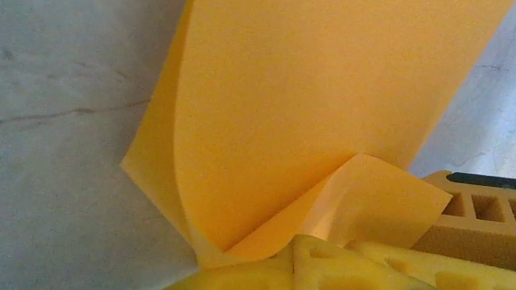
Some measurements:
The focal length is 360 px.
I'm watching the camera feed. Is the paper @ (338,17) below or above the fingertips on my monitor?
above

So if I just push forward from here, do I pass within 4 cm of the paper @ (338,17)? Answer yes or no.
no

